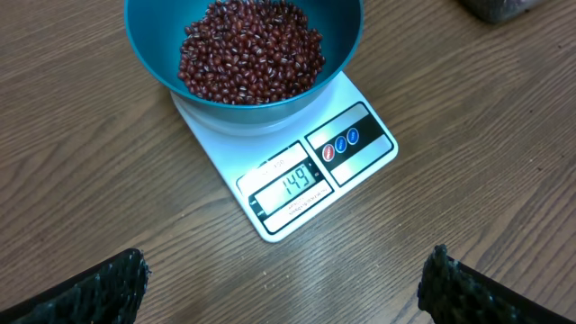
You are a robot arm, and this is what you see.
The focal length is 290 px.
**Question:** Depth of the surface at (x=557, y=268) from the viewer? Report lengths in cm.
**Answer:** Roughly 26.3 cm.

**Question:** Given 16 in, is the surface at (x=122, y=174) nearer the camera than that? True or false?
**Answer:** True.

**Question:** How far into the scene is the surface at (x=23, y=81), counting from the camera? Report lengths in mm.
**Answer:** About 288 mm.

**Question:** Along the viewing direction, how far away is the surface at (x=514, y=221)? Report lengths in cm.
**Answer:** About 27.4 cm.

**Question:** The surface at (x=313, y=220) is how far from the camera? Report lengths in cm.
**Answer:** The depth is 26.3 cm.

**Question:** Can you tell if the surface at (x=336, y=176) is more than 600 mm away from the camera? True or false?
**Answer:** False.

